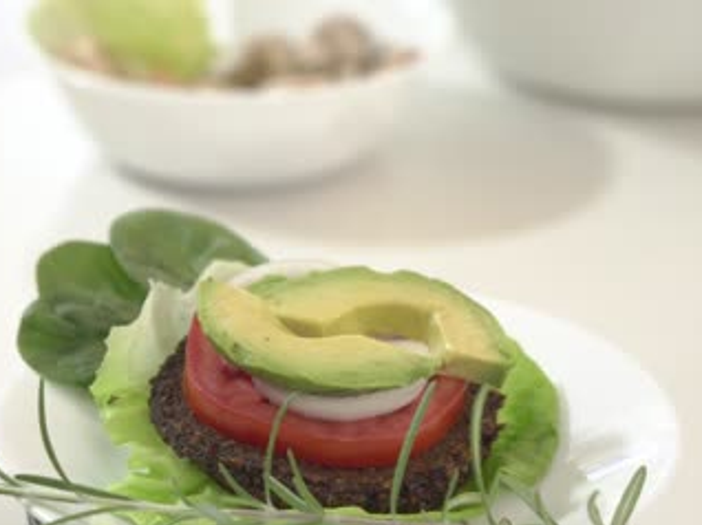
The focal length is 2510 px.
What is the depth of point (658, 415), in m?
0.730
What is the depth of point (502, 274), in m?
1.064
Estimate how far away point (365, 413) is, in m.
0.701
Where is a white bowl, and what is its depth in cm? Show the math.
Location: (237, 126)
Edges: (82, 122), (391, 122)
Size in pixels = 391 − 82 = 309 px
Physical size ≈ 13.5 cm
Distance = focal length × physical size / size in pixels = 2510 × 13.5 / 309 = 109.7 cm
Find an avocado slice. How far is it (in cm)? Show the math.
Location: (394, 316)
Edges: (257, 283), (504, 345)
Size in pixels = √((504 − 257)² + (345 − 283)²) = 255 px
Physical size ≈ 7.4 cm
Distance = focal length × physical size / size in pixels = 2510 × 7.4 / 255 = 72.8 cm
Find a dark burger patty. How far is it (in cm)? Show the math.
Location: (318, 477)
Edges: (155, 424), (464, 477)
Size in pixels = √((464 − 155)² + (477 − 424)²) = 314 px
Physical size ≈ 8.7 cm
Distance = focal length × physical size / size in pixels = 2510 × 8.7 / 314 = 69.5 cm
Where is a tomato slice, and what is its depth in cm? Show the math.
Location: (307, 433)
Edges: (184, 391), (440, 440)
Size in pixels = √((440 − 184)² + (440 − 391)²) = 261 px
Physical size ≈ 7.3 cm
Distance = focal length × physical size / size in pixels = 2510 × 7.3 / 261 = 70.2 cm
